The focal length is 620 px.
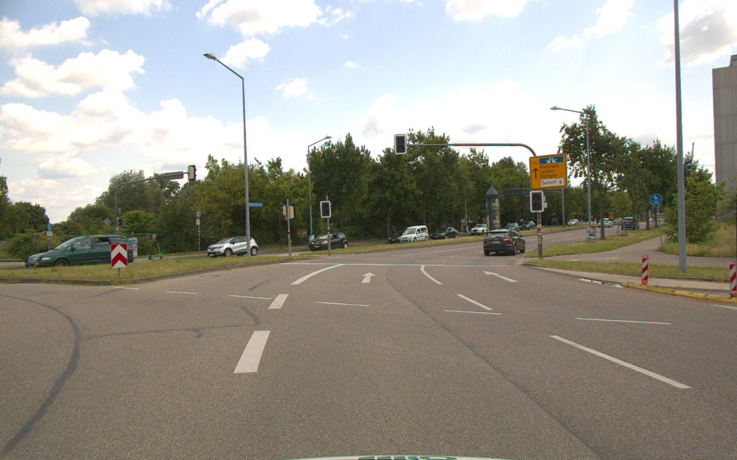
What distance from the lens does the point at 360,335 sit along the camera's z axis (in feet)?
29.4

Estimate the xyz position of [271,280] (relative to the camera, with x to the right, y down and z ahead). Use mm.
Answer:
(-3339, 1665, 20151)

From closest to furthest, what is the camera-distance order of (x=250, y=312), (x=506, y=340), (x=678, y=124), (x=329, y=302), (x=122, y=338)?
(x=506, y=340), (x=122, y=338), (x=250, y=312), (x=329, y=302), (x=678, y=124)

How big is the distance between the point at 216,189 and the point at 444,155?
111 ft

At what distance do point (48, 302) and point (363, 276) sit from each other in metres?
9.57

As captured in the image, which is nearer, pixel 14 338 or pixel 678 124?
pixel 14 338

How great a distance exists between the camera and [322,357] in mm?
7375

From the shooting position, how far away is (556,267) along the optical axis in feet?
71.0

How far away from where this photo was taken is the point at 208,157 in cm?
5529

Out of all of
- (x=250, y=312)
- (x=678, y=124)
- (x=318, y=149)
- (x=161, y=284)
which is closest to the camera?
(x=250, y=312)

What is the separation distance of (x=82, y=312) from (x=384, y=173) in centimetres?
5970

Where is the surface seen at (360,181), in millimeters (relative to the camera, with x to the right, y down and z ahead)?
(-1466, -4359, 63399)

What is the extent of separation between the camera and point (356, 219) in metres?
79.8

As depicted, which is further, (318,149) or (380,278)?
(318,149)

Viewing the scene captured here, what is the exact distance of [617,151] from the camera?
5090 centimetres

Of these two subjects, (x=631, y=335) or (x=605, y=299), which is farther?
(x=605, y=299)

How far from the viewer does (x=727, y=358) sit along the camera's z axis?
274 inches

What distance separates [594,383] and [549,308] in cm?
582

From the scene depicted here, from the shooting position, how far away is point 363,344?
8182 millimetres

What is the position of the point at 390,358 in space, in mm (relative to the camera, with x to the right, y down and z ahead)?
(188, 1487, 7321)

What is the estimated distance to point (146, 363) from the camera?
739 centimetres

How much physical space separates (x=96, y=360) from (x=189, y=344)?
50.4 inches

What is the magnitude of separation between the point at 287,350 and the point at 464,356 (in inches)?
87.7
